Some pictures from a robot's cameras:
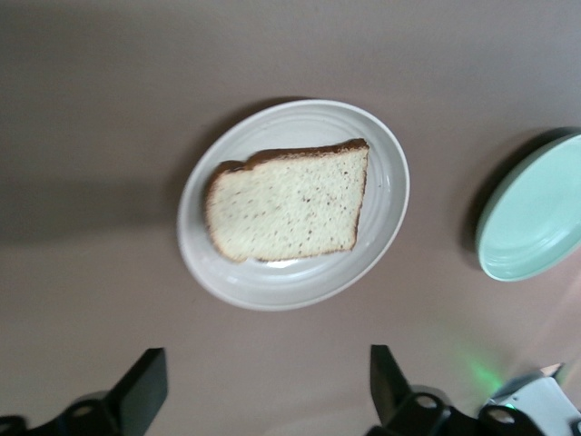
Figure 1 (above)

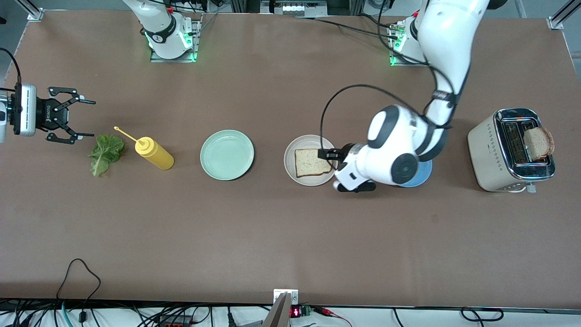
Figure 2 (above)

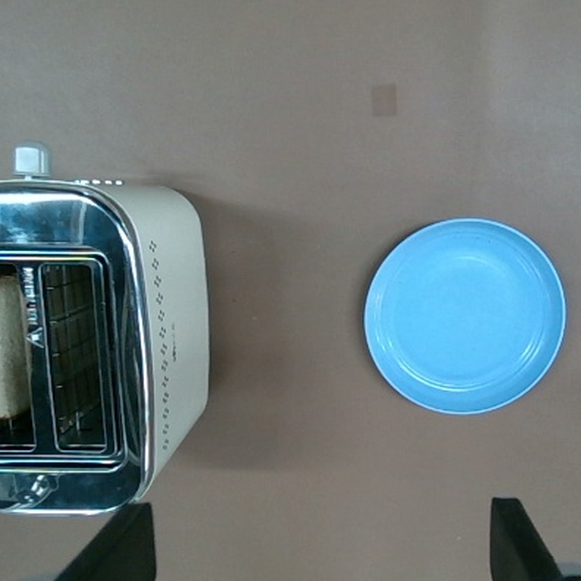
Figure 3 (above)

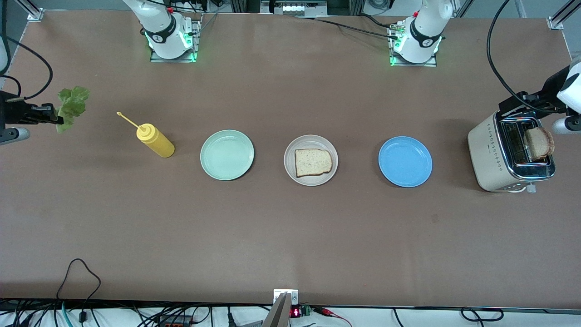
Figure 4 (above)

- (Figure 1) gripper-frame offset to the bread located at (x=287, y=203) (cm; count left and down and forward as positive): [-0.6, -6.6, 13.7]
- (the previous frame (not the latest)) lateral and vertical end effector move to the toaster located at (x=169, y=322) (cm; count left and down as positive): [14.3, -1.8]
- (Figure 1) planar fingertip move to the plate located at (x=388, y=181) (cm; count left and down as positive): [-9.5, -8.5]
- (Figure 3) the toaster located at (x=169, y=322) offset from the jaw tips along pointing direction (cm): 28.8
